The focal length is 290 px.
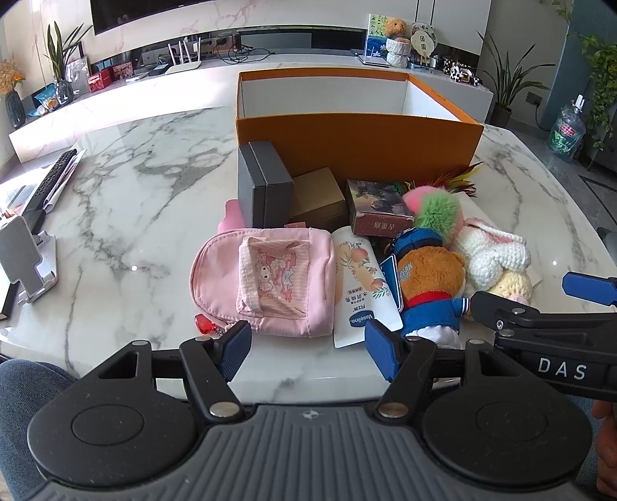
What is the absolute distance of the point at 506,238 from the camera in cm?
22.9

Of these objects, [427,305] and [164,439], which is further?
[427,305]

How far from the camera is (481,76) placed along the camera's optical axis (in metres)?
1.367

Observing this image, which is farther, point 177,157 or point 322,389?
point 177,157

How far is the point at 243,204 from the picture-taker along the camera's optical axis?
27.5 cm

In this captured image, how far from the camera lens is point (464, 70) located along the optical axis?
4.153 feet

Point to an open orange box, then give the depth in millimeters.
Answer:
(359, 143), 292 millimeters

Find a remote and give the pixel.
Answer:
(54, 175)

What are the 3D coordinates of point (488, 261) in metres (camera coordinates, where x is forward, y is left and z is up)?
(0.213, -0.154, -0.004)

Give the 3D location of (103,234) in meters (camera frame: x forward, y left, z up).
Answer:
(0.312, 0.275, 0.031)

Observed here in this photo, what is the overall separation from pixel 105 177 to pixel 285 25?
4.843 ft

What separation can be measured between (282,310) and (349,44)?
1775 millimetres

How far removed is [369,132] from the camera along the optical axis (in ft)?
0.927

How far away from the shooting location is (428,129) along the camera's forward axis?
28.4 centimetres

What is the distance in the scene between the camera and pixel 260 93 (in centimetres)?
42.0

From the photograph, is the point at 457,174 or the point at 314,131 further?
the point at 457,174

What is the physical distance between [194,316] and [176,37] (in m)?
1.798

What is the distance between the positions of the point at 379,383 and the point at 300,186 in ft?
0.682

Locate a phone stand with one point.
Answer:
[27, 266]

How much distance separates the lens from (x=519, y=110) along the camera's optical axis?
1570 millimetres
